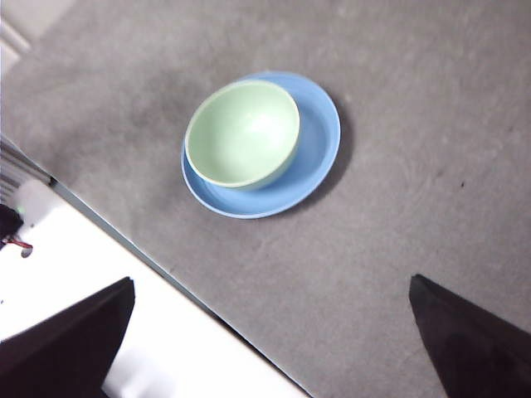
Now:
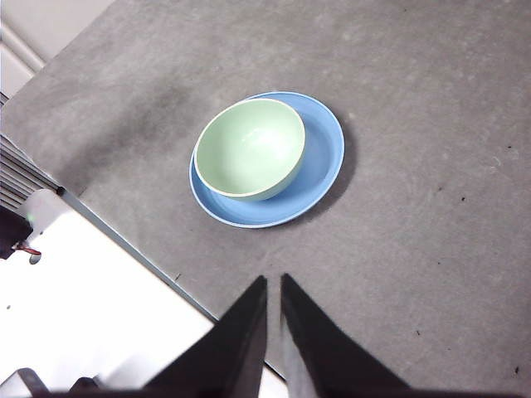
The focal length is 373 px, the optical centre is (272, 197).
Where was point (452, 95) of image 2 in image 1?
[452, 75]
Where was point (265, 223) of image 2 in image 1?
[259, 213]
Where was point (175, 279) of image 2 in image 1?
[170, 270]
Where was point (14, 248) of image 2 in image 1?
[5, 241]
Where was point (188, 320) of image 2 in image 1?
[186, 314]
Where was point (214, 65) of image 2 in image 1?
[204, 45]
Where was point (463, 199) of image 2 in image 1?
[463, 185]
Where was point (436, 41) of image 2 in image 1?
[436, 15]
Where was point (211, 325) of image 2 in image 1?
[208, 317]
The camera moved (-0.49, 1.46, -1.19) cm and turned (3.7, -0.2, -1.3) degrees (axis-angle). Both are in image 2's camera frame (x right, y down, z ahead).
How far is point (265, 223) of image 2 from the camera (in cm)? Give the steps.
In image 1: (259, 213)
Lens distortion: small
With the camera's turn undone = (259, 213) rotated by (-3.7, 0.2, 1.3) degrees = (260, 237)
Disparity in y = 237 - 223 = 14 px
Pixels from centre = 237 - 197 = 40 px
Depth = (focal length × move down - pixels from centre × move ahead) / disparity = (373 × 1.46 - 40 × (-1.19)) / 14 = (544.58 - (-47.6)) / 14 = 592.18 / 14 = 42.3 cm
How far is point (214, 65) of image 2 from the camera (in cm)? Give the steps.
In image 1: (204, 45)
Lens distortion: small
With the camera's turn undone = (204, 45) rotated by (-3.7, 0.2, 1.3) degrees = (210, 71)
Disparity in y = 71 - 65 = 6 px, too small to triangulate
Depth by eye ≈ 59.7 cm
